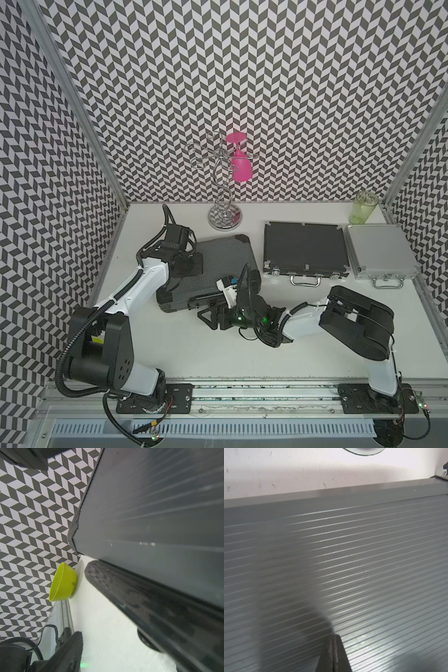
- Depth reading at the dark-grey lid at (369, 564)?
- 11.6 centimetres
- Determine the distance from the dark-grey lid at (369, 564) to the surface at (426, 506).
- 8.2 centimetres
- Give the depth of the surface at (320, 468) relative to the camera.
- 20.8 centimetres
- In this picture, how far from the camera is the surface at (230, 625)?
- 8.0 centimetres
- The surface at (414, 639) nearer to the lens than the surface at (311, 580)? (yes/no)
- no
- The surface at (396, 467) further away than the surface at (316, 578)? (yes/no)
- yes
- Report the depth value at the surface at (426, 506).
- 13.7 centimetres
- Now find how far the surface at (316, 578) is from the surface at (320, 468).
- 18.9 centimetres
